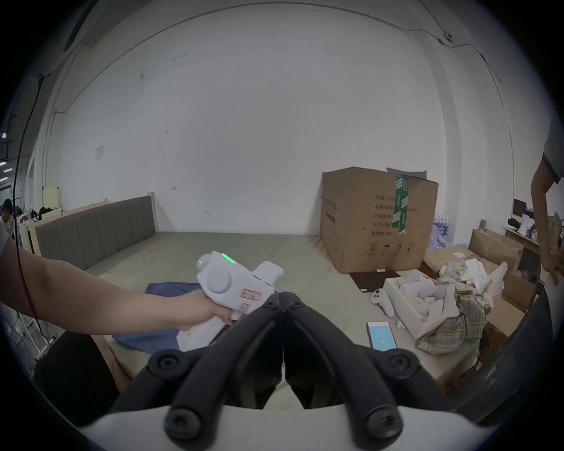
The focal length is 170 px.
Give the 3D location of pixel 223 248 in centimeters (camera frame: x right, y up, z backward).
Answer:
(-37.5, -14.7, -102.8)

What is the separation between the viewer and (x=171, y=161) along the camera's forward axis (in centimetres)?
120.8

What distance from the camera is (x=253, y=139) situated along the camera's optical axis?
3.845 ft

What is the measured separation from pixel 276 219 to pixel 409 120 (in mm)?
1566

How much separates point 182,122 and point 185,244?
106.7 cm

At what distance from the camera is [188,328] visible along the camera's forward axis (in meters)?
0.229

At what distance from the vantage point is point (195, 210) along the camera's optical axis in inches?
51.93

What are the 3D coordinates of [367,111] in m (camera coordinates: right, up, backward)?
(0.717, 0.959, -1.060)

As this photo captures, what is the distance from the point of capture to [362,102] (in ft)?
3.412

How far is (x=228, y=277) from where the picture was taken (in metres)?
0.234

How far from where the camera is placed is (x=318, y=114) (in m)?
1.101

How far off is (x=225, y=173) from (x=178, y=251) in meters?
0.692

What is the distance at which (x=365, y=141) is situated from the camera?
1140mm

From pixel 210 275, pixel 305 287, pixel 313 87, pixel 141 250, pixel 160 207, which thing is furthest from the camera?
pixel 160 207

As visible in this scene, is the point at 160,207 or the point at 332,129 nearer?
the point at 332,129

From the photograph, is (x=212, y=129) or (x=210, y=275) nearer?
(x=210, y=275)

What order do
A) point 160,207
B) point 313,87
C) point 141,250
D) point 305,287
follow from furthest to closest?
point 160,207
point 313,87
point 141,250
point 305,287

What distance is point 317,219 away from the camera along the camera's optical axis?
1.326 m

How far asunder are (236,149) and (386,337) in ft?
4.654

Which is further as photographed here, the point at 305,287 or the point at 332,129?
the point at 332,129

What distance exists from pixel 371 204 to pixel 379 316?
46.3cm

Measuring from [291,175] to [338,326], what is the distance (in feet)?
3.510

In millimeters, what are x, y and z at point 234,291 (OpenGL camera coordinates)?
(-72, -101, -236)
